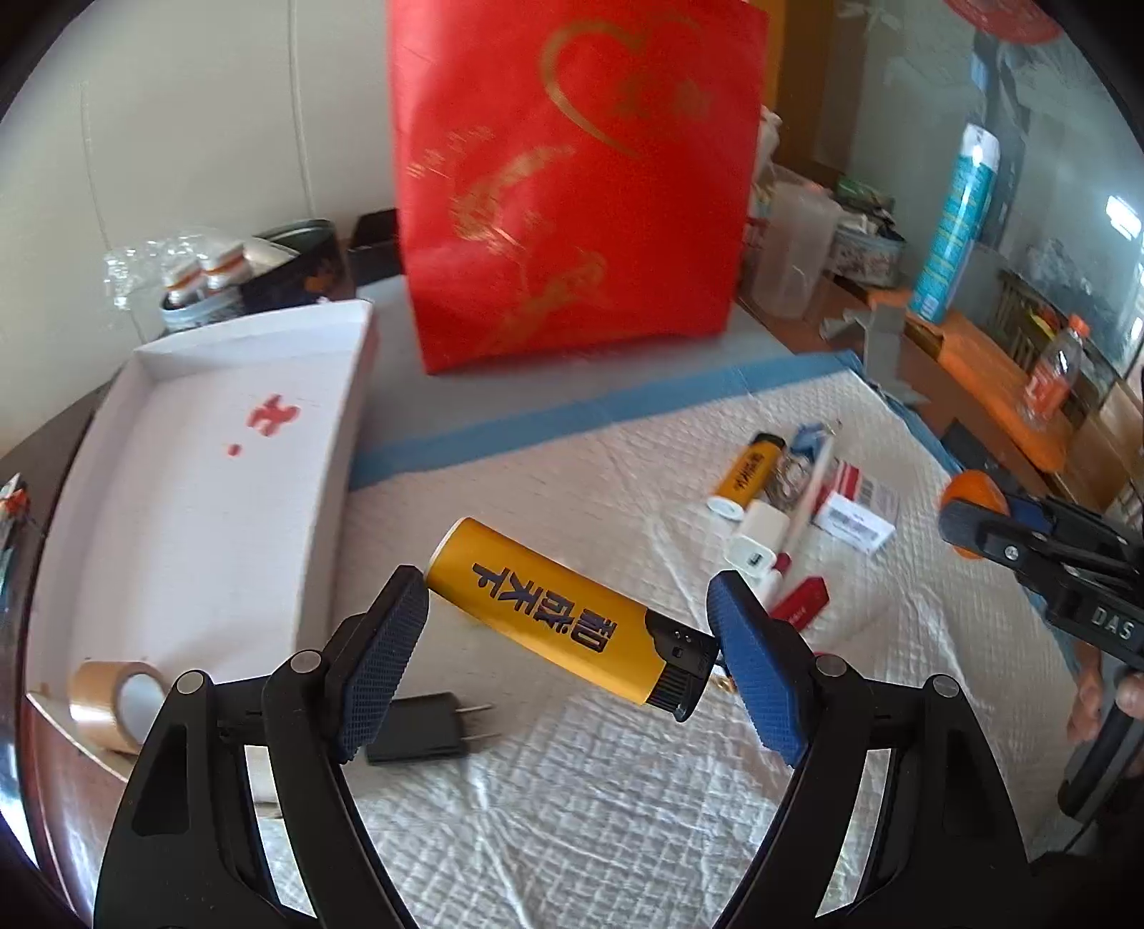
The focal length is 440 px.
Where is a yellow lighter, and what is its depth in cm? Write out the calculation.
Pixel: (573, 619)
Edges: (549, 661), (590, 579)
Size in pixels = √((590 - 549)² + (661 - 579)²) = 92 px
Physical size ≈ 2.3 cm
Depth = focal length · physical size / size in pixels = 440 · 2.3 / 92 = 11.0 cm
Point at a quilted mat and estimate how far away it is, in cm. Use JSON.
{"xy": [573, 787], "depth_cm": 14.9}
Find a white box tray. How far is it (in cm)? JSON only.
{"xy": [215, 458], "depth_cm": 22.8}
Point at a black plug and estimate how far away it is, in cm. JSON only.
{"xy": [430, 726], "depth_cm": 14.8}
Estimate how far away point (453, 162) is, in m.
0.20
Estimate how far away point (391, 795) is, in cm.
13.9
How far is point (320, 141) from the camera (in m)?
0.44
